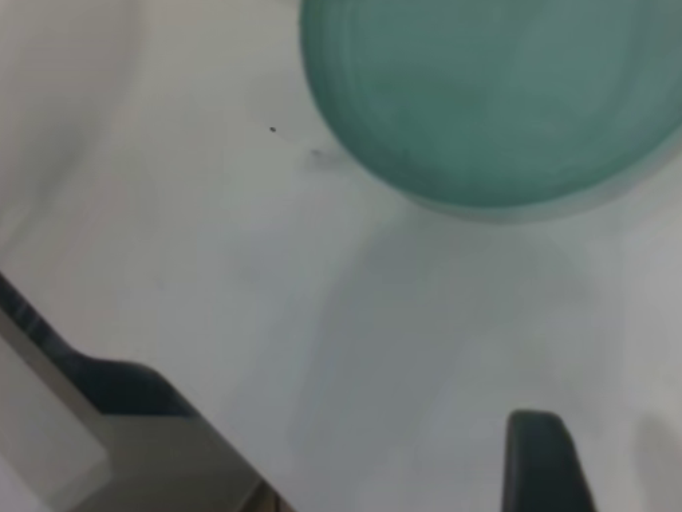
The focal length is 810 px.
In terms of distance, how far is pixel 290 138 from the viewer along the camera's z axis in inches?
16.59

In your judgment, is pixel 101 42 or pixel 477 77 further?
pixel 101 42

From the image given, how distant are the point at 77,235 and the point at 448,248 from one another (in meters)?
0.219

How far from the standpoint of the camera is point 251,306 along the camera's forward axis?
0.409 meters

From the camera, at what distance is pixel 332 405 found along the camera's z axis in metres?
0.378

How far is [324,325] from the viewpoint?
1.278 ft

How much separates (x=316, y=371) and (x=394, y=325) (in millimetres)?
44

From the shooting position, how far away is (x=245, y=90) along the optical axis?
44.0 cm

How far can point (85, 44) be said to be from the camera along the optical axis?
496mm

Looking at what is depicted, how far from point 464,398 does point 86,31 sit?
31.9 cm

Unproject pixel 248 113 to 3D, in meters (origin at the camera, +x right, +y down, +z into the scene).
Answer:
(-0.049, -0.076, 0.436)

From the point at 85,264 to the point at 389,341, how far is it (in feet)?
0.617

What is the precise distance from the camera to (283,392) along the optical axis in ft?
1.281

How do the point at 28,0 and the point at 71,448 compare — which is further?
the point at 71,448

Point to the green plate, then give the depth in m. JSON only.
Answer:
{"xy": [531, 60], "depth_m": 0.371}

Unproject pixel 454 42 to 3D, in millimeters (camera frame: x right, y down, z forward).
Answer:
(54, -101, 387)

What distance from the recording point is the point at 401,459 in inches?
14.13

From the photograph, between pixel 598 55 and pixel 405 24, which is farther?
pixel 405 24
